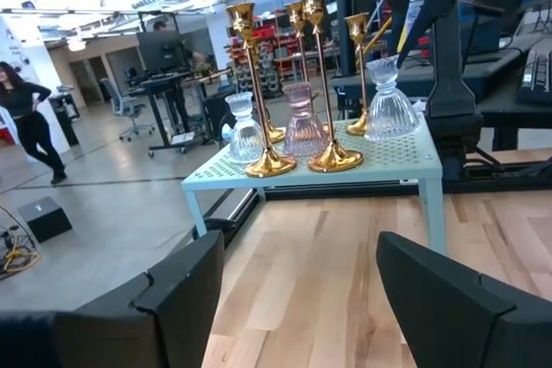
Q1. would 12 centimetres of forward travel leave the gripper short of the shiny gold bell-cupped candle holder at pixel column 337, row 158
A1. Yes

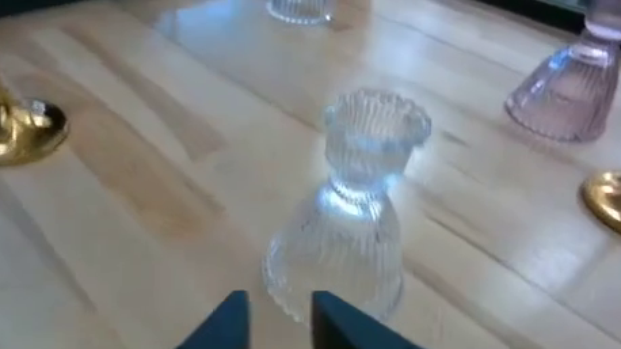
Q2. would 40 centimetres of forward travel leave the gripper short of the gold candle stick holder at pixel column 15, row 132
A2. No

